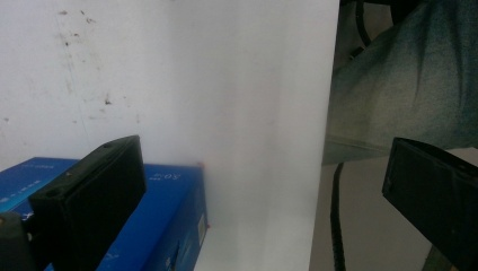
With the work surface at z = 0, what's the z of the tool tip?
6.4 inches
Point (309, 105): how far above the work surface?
0.0 inches
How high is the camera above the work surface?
10.4 inches
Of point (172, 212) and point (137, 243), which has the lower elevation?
point (172, 212)
